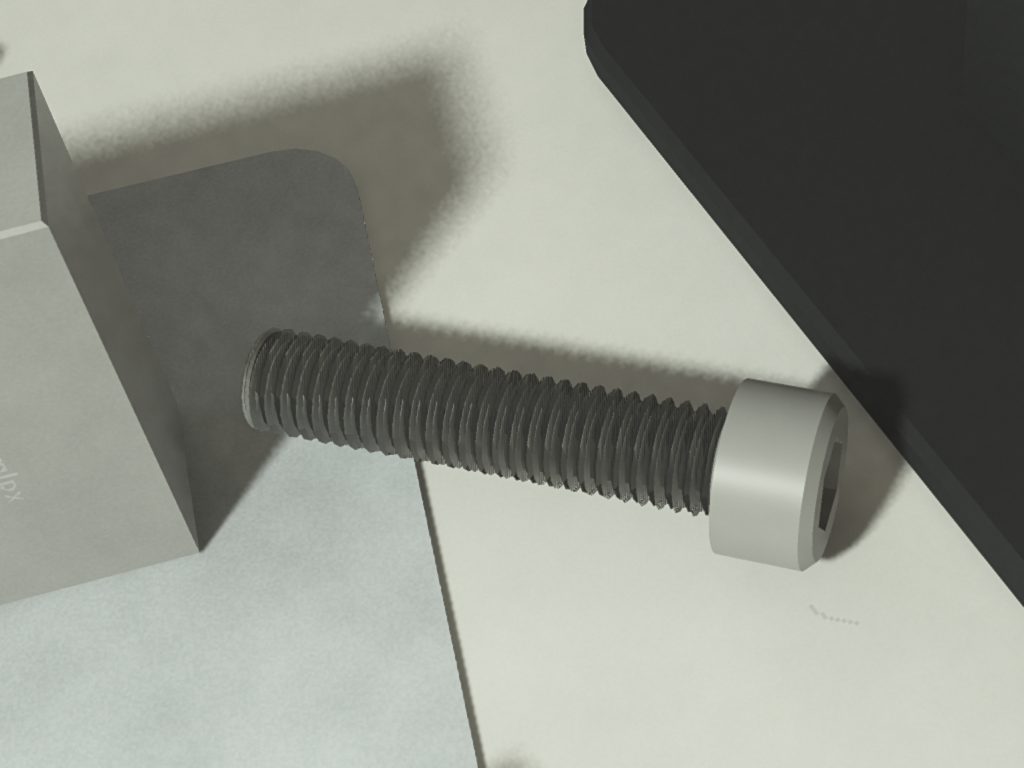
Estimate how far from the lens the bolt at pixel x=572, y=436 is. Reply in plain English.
344 mm, roughly.
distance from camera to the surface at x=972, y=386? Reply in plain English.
Roughly 356 mm from the viewpoint.
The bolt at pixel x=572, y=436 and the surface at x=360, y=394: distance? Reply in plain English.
I'd say 40 mm.
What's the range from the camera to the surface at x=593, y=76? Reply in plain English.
It's 434 mm away.
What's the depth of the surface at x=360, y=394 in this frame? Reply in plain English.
It's 354 mm away.
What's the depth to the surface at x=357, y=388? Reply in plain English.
The surface at x=357, y=388 sits about 355 mm away.
